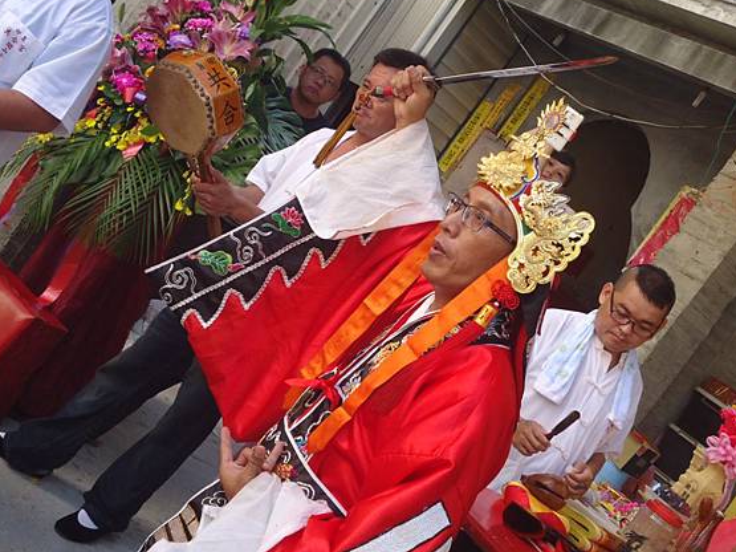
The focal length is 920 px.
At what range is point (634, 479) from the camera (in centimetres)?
548

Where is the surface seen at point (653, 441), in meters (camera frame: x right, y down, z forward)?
(2.31, 1.34, 7.42)

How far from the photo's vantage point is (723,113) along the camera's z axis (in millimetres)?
7823

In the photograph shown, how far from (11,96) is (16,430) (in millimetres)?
1501

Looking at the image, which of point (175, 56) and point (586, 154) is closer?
point (175, 56)

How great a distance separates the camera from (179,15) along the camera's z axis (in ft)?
14.1

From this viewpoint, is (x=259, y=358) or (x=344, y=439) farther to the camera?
(x=259, y=358)

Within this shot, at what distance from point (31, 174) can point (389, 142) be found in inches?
94.4

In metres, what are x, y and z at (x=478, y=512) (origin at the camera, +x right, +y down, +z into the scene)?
(0.33, 0.72, 2.77)

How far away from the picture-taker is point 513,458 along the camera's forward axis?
4.05m

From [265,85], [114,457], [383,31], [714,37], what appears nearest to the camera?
[114,457]

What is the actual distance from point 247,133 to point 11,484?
2019 millimetres

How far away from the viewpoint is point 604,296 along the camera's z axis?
4276mm

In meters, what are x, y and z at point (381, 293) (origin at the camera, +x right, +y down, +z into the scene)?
(0.04, 0.05, 2.66)

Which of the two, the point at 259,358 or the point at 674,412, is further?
the point at 674,412

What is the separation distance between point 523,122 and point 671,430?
3306mm

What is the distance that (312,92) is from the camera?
5917 millimetres

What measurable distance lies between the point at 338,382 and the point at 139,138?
224cm

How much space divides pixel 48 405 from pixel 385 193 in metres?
2.31

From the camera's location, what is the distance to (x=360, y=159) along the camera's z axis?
9.52 ft

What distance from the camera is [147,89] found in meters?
2.99

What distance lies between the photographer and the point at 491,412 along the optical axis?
6.83ft

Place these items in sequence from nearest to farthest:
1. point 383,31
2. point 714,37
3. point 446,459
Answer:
point 446,459 → point 714,37 → point 383,31
